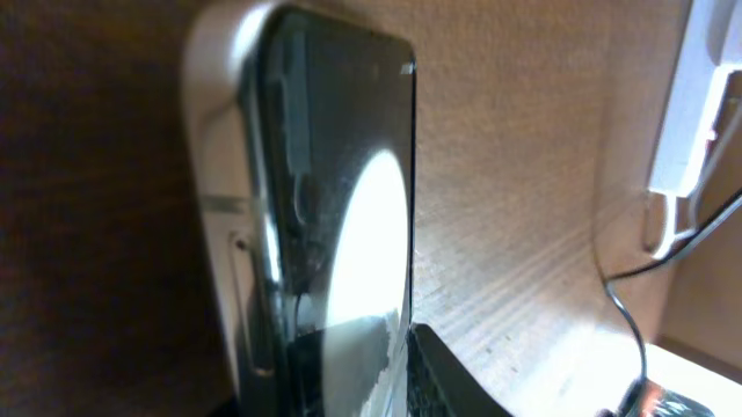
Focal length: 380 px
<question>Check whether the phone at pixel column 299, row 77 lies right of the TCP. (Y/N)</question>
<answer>N</answer>
